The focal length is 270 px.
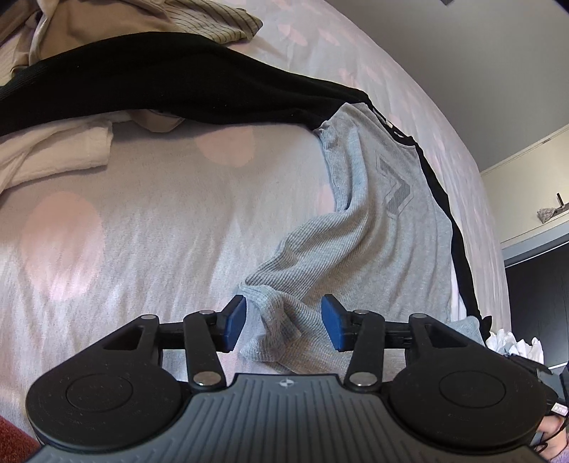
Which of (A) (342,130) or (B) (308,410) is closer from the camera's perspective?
(B) (308,410)

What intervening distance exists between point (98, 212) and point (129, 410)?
0.498 feet

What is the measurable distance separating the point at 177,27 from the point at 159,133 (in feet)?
0.32

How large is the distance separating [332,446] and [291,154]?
0.27 m

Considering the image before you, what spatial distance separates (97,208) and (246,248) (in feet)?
0.39

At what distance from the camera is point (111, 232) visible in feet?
0.50

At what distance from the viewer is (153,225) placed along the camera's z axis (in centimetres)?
17.1

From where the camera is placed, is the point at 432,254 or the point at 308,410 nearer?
the point at 308,410

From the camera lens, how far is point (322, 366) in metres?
0.20

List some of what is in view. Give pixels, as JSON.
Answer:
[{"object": "cream cloth", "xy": [53, 154]}]

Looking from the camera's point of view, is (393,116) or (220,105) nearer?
(220,105)

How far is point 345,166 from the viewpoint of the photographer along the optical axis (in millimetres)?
317

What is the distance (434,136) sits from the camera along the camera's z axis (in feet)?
2.31

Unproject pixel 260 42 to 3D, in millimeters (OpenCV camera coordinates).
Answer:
(-40, -301, 329)

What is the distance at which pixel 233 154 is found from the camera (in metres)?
0.23

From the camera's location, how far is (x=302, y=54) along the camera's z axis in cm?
38.5

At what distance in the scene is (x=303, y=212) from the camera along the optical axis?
259 mm

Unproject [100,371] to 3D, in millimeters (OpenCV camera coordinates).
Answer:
(-52, 37, 54)
